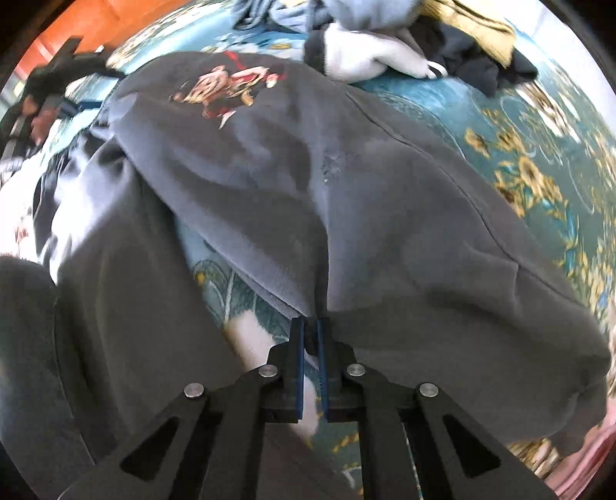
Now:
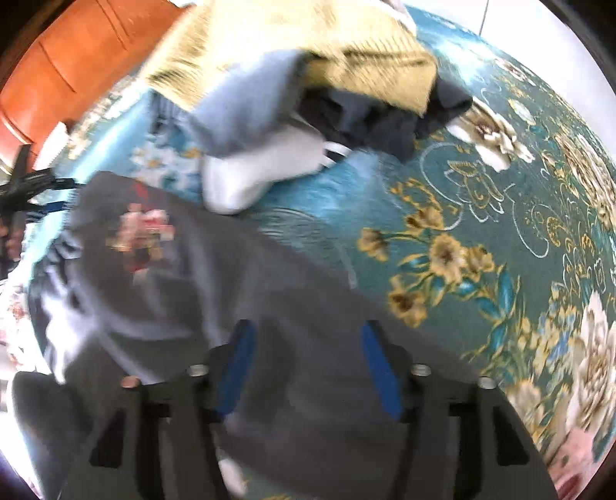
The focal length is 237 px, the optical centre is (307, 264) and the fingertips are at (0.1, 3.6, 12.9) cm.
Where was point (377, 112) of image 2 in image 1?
[471, 52]
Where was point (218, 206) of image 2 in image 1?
[334, 70]
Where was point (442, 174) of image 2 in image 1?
[517, 118]
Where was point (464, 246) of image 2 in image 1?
[541, 172]
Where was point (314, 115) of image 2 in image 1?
[421, 37]
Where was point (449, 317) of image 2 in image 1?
[537, 223]
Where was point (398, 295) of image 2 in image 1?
[502, 188]
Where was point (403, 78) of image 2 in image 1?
[491, 35]
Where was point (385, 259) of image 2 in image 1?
[487, 156]
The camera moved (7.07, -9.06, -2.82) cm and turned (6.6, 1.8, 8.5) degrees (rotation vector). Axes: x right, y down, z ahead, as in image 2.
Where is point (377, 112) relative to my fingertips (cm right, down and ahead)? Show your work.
Same point in image 1: (471, 52)
Lens distortion: too large to triangulate
Estimated depth: about 18.1 cm
Right of the camera: about 6.5 cm
Down from the camera: about -14.3 cm
Offset = (right, down, depth) - fingertips = (6.5, -14.3, 18.1) - (0.1, 3.6, 12.9) = (6.4, -17.9, 5.2) cm
Between the fingers? no
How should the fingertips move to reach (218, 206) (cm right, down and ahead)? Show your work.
Same point in image 1: (334, 70)
Lens distortion: too large to triangulate
Estimated depth: about 18.9 cm
Right of the camera: about -7.7 cm
Down from the camera: about -5.0 cm
Offset = (right, down, depth) - fingertips = (-7.7, -5.0, 18.9) - (0.1, 3.6, 12.9) = (-7.8, -8.6, 6.0) cm
Between the fingers? no
